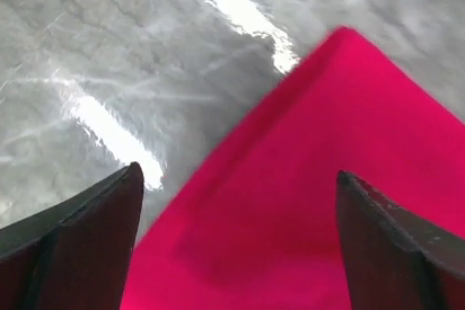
jaw tip to the cloth at column 236, row 304 distance (cm) = 10.1
